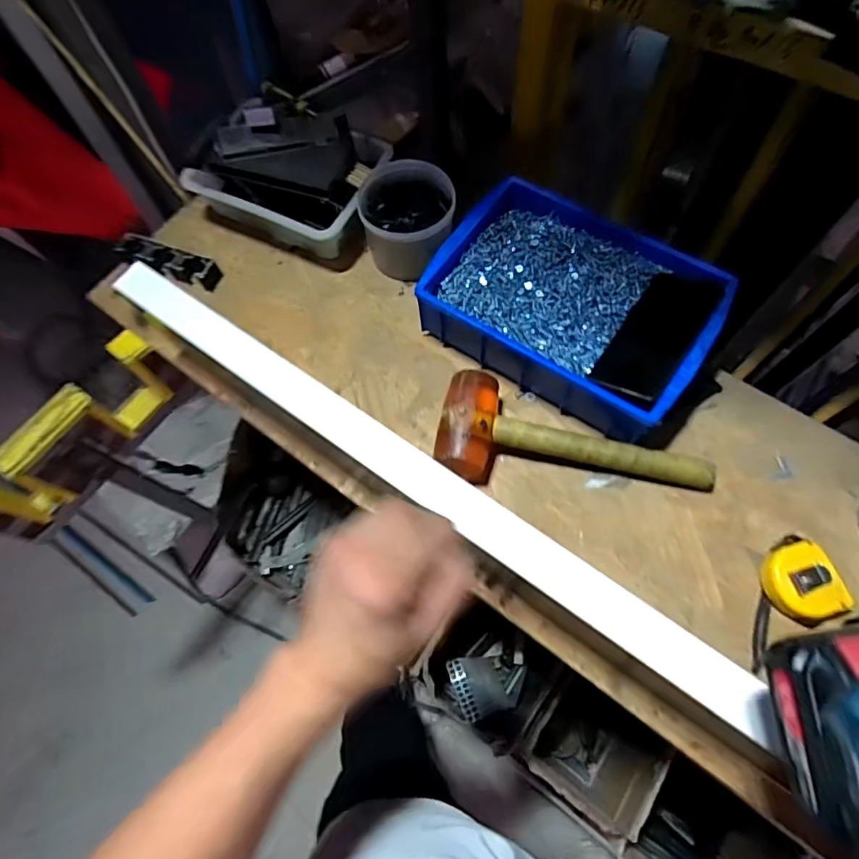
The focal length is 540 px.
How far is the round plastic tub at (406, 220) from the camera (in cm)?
65.9
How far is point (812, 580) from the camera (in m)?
0.49
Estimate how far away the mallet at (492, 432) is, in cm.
56.1
